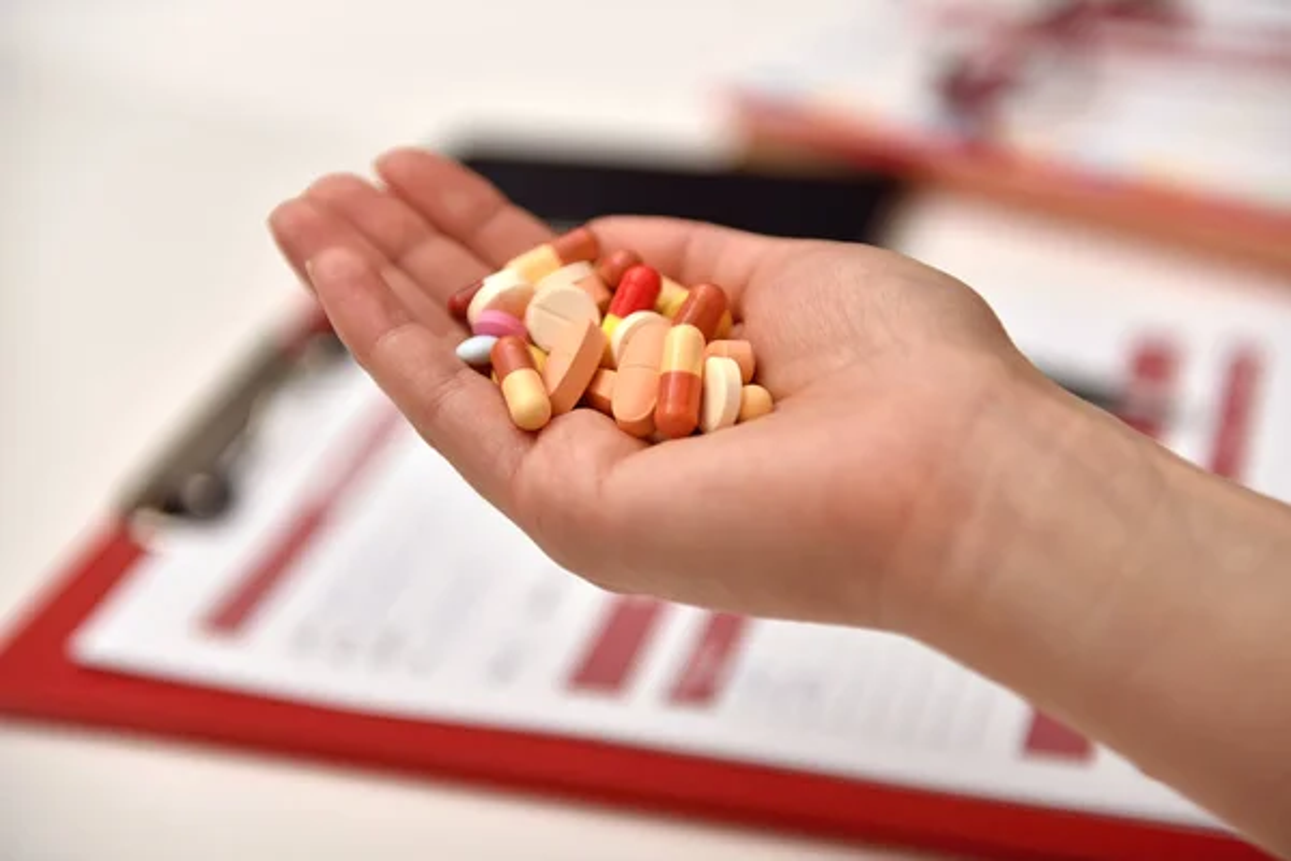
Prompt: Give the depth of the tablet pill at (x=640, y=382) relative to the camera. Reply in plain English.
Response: I'd estimate 422 mm.

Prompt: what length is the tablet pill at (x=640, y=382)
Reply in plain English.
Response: It's about 20 mm long.

